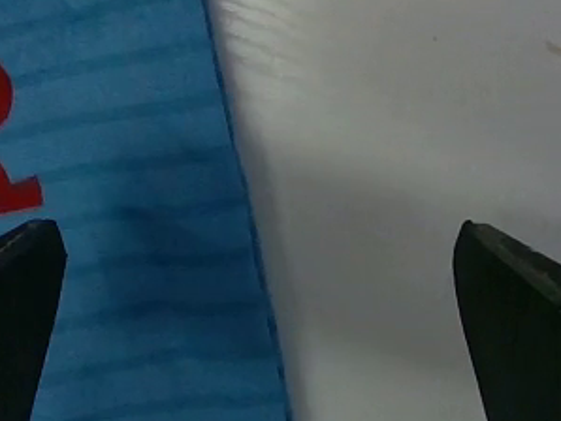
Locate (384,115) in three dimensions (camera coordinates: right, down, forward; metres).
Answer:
(0.023, -0.021, 0.164)

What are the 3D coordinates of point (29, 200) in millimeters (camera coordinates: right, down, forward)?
(-59, -3, 171)

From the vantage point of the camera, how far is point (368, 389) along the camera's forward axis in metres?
0.181

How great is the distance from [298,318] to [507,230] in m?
0.052

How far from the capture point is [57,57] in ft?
0.529

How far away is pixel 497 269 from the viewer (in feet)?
0.405

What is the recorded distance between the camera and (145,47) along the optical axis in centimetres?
15.8

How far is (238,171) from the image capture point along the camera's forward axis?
6.50 inches

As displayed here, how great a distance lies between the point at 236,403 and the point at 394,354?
0.039 metres

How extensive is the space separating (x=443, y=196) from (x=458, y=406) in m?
0.051

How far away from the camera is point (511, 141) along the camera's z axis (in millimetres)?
164

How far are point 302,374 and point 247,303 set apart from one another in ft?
0.075

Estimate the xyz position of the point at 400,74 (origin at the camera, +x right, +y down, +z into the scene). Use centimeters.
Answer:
(2.6, -3.0, 16.1)

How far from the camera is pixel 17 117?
166 mm

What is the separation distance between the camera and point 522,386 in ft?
0.373

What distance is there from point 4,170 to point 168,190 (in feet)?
0.128

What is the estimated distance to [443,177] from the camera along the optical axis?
0.167 meters
